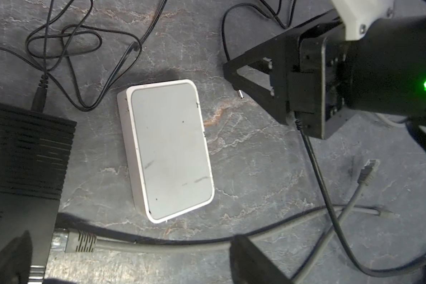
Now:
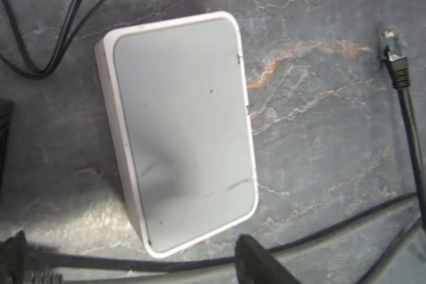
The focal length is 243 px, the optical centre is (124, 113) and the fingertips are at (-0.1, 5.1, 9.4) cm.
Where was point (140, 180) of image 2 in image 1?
[144, 171]
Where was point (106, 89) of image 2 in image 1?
[123, 118]
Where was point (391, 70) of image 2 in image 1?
[294, 118]
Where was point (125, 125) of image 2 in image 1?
[136, 137]
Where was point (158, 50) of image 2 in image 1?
[153, 98]
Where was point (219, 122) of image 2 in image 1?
[188, 140]
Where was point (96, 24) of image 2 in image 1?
[118, 83]
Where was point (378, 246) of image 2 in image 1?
[307, 245]
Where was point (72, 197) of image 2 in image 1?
[100, 186]
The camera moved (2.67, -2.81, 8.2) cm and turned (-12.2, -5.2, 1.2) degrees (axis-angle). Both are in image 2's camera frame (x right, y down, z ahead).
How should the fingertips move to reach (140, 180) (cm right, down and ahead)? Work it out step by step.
Same point in image 1: (144, 171)
Lens distortion: small
With the camera's turn undone = (144, 171) rotated by (12.2, 5.2, -1.2) degrees = (166, 118)
Shift in y = 118 - 180 = -62 px
Pixels from centre = 118 - 113 = 5 px
Depth = (focal length * move down - pixels from centre * move ahead) / shift = (243 * (-2.81) - 5 * 8.2) / (-62) = (-682.83 - 41) / (-62) = -723.83 / (-62) = 11.7 cm
Right of the camera: about 0.8 cm
Down from the camera: about 3.0 cm
From the fingertips = (right, down, depth) - fingertips = (0.8, 3.0, 11.7) - (-0.1, 5.1, 9.4) = (0.9, -2.1, 2.3) cm
Between the fingers? no
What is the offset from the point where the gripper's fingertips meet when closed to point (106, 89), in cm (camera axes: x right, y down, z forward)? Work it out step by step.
Same point in image 1: (123, 118)
Lens distortion: small
With the camera's turn undone = (123, 118) rotated by (12.2, 5.2, -1.2) degrees = (145, 65)
Shift in x = 145 - 106 = 39 px
Pixels from centre = 145 - 124 = 21 px
Depth = (focal length * move right - pixels from centre * move ahead) / shift = (243 * 2.67 - 21 * 8.2) / 39 = (648.81 - 172.2) / 39 = 476.61 / 39 = 12.2 cm
Right of the camera = (x - centre x) * depth / focal length = (106 - 124) * 12.2 / 243 = -0.9 cm
Down from the camera = (y - centre y) * depth / focal length = (89 - 113) * 12.2 / 243 = -1.2 cm
From the fingertips = (right, down, depth) - fingertips = (-0.9, -1.2, 12.2) - (-0.1, 5.1, 9.4) = (-0.8, -6.3, 2.8) cm
Between the fingers? no
